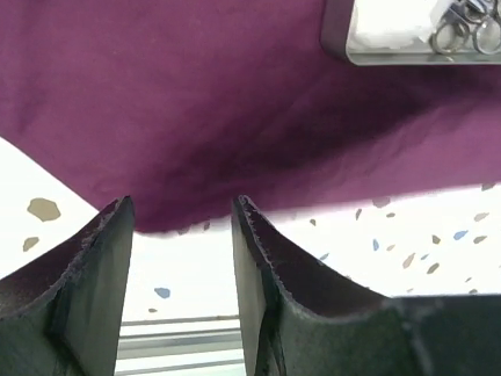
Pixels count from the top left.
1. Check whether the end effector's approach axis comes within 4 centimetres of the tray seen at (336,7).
No
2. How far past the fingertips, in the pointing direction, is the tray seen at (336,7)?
About 0.151 metres
